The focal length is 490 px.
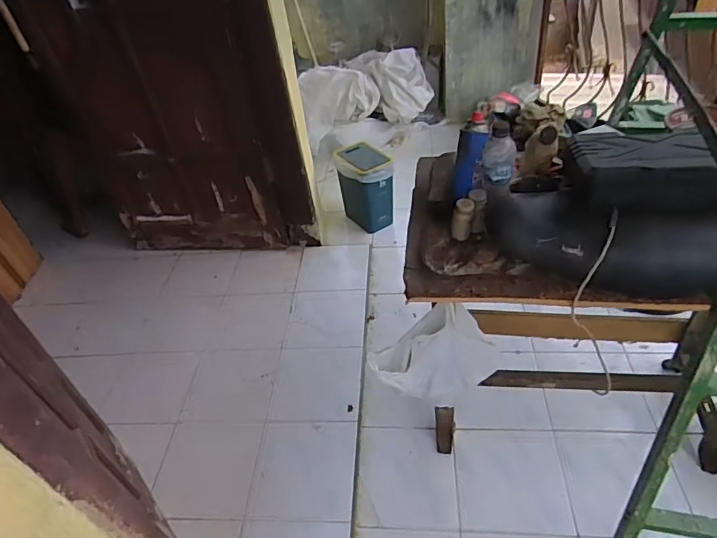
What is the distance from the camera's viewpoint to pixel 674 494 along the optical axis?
4.665 ft

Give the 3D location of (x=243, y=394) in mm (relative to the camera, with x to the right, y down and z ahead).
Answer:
(-400, 433, 1694)

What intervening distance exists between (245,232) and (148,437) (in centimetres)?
94.4

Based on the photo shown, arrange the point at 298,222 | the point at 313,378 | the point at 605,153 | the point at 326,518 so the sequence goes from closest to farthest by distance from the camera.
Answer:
the point at 605,153
the point at 326,518
the point at 313,378
the point at 298,222

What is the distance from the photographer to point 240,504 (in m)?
1.392

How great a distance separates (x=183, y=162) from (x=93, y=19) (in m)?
0.595

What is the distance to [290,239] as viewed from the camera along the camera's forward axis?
222.4cm

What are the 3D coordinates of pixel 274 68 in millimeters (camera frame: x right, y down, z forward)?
(-319, -757, 1849)

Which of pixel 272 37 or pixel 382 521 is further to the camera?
pixel 272 37

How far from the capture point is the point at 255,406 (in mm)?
1660

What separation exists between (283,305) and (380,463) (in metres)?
0.740

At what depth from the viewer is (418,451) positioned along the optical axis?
4.937 feet

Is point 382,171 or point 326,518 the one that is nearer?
point 326,518

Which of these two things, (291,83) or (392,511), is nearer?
(392,511)

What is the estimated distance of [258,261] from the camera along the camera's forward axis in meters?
2.251

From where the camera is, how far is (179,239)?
230.9 centimetres

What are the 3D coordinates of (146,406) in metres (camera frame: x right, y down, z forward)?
(-0.722, 0.468, 1.666)

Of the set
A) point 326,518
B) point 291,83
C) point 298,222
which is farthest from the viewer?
point 298,222

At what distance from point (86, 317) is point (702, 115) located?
7.151 feet

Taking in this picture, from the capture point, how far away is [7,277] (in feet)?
7.336

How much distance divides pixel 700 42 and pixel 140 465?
2.246m

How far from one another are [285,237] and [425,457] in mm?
1147

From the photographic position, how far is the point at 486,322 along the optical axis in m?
1.652
